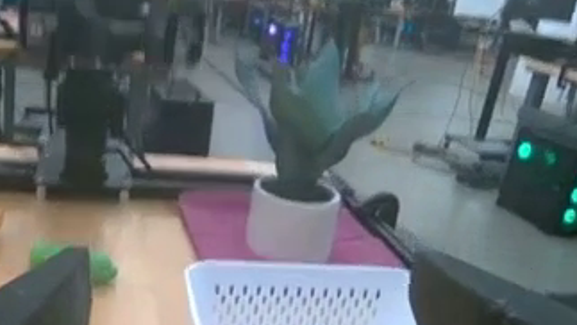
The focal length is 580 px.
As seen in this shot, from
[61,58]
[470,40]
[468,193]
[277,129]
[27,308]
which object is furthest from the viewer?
[470,40]

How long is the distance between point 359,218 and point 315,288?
1.047 feet

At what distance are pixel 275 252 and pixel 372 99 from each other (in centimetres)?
19.4

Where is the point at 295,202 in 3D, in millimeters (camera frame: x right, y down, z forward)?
(5, 44, 636)

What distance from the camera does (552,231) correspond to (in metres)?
3.498

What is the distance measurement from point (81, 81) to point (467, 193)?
3.573 metres

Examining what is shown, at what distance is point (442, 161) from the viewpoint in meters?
4.323

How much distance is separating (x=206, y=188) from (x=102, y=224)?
6.72 inches

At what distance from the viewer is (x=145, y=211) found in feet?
2.379

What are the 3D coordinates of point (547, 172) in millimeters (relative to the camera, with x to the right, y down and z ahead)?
(1425, 62, 3557)

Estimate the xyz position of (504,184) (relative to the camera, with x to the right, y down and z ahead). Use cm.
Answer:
(128.8, 14.2, 381.5)

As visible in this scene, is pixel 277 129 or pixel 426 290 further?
pixel 277 129

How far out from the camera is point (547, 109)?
4187 millimetres

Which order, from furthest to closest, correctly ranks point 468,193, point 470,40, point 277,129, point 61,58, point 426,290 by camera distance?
point 470,40 > point 468,193 > point 277,129 > point 61,58 > point 426,290

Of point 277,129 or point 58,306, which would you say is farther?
point 277,129

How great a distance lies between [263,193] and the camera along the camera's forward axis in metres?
0.649

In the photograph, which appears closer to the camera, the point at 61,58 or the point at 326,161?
the point at 61,58

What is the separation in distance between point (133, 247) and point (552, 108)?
405.1cm

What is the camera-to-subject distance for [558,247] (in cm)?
329.5

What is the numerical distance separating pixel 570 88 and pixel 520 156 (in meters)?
0.666

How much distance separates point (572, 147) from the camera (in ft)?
11.278

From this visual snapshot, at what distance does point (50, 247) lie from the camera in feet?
1.783

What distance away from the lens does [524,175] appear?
368.6 cm
